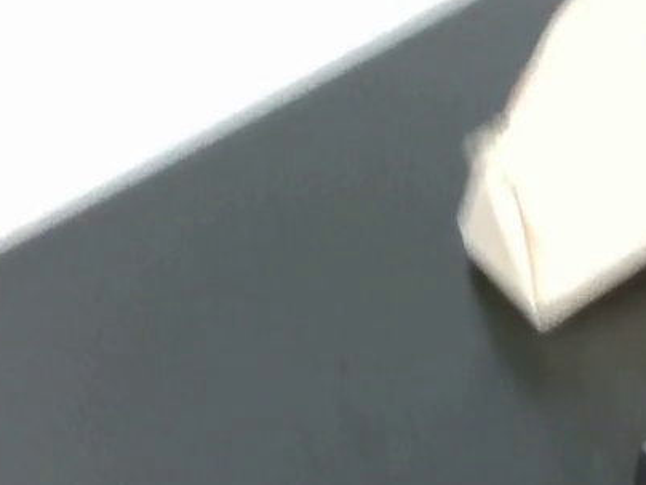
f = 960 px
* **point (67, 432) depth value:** 53.4 centimeters
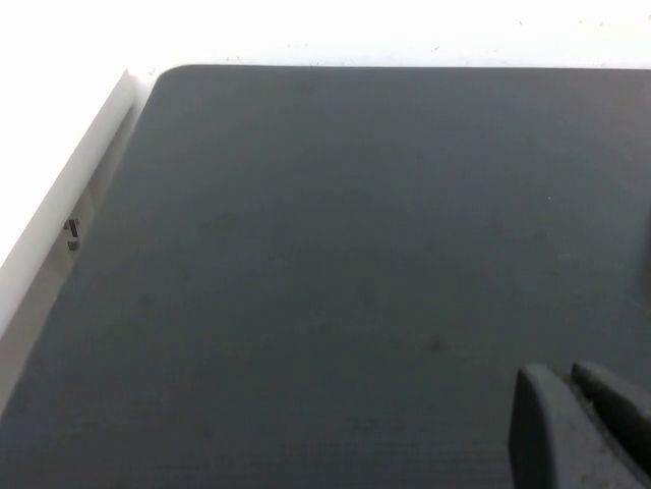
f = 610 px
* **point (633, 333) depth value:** 34.0 centimeters
